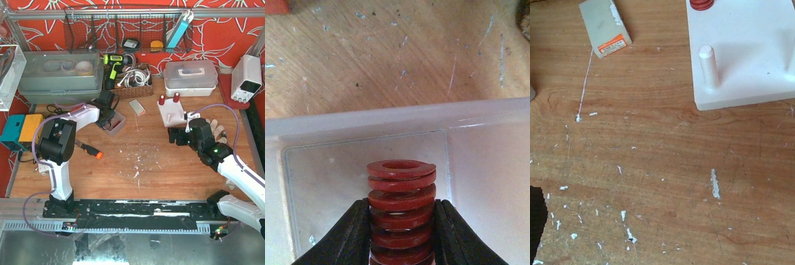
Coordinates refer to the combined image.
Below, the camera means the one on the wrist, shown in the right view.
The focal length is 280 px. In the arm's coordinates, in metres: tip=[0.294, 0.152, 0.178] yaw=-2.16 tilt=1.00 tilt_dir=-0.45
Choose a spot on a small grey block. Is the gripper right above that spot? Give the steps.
Small grey block: at (604, 25)
Spot straight below the gripper: (716, 234)
Offset right in the image ≈ -0.125 m
Offset up in the image ≈ 0.243 m
Image right, in the arm's axes = (cos(yaw), sin(yaw)) = (cos(-2.16), sin(-2.16)) = (-0.556, -0.831)
Image up, in the arm's axes = (-sin(yaw), cos(yaw)) = (0.831, -0.556)
Move = offset right × image right + offset up × image up = -0.125 × (-0.556, -0.831) + 0.243 × (0.831, -0.556) = (0.271, -0.031) m
Target = tip + move = (0.294, 0.152) + (0.271, -0.031) = (0.565, 0.121) m
Distance to move = √(0.271² + (-0.031)²) = 0.273 m
Lined up (within 0.02 m)? 0.273 ≥ 0.02, so no
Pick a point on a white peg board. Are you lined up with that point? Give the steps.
White peg board: at (750, 46)
Spot straight below the gripper: (716, 234)
Offset right in the image ≈ 0.050 m
Offset up in the image ≈ 0.180 m
Image right, in the arm's axes = (cos(yaw), sin(yaw)) = (cos(-2.16), sin(-2.16)) = (-0.556, -0.831)
Image up, in the arm's axes = (-sin(yaw), cos(yaw)) = (0.831, -0.556)
Move = offset right × image right + offset up × image up = 0.050 × (-0.556, -0.831) + 0.180 × (0.831, -0.556) = (0.122, -0.142) m
Target = tip + move = (0.294, 0.152) + (0.122, -0.142) = (0.416, 0.010) m
Distance to move = √(0.122² + (-0.142)²) = 0.187 m
Lined up (within 0.02 m)? 0.187 ≥ 0.02, so no
